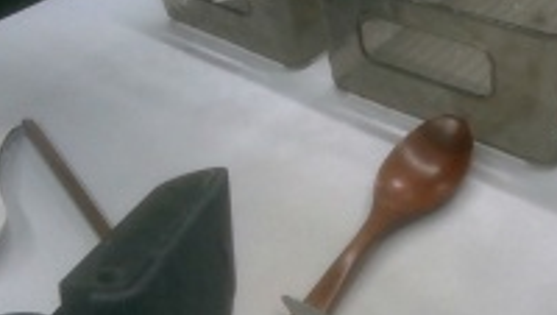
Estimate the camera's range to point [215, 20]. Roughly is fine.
17 inches.
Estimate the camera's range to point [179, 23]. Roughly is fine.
19 inches.
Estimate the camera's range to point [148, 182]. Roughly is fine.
14 inches.
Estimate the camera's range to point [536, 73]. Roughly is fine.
10 inches.
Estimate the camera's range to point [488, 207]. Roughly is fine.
11 inches.
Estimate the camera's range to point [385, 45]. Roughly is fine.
13 inches.
